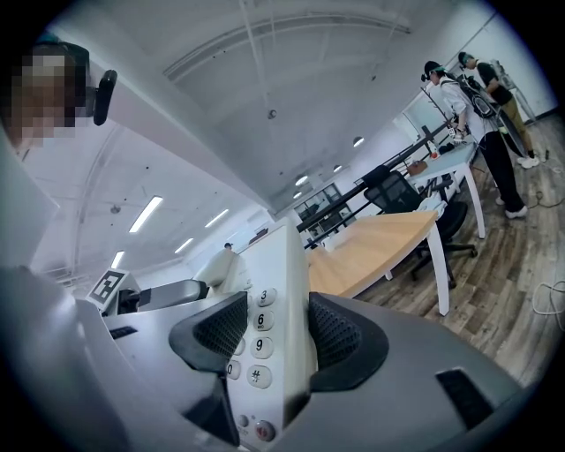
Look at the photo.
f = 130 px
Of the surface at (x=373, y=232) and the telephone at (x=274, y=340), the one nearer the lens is the telephone at (x=274, y=340).
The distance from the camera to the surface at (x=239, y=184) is 2.2 m.
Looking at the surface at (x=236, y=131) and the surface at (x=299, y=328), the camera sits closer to the surface at (x=299, y=328).
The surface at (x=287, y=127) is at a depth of 3.0 m.
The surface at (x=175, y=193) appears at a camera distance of 3.0 m.
